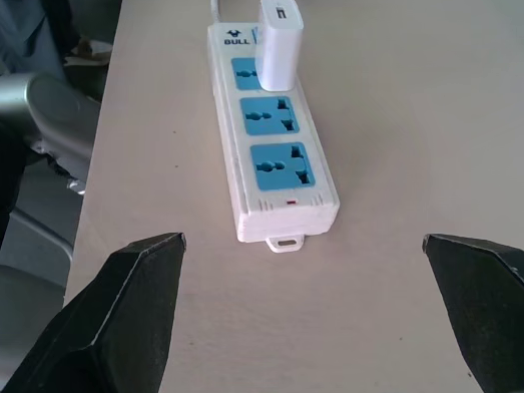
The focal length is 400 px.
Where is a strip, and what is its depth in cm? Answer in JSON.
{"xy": [276, 155], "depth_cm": 23.5}
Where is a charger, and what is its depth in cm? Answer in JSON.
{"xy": [281, 43], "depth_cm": 23.8}
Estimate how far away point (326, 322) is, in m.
0.21
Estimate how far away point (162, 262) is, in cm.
8.7
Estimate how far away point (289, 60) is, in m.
0.25
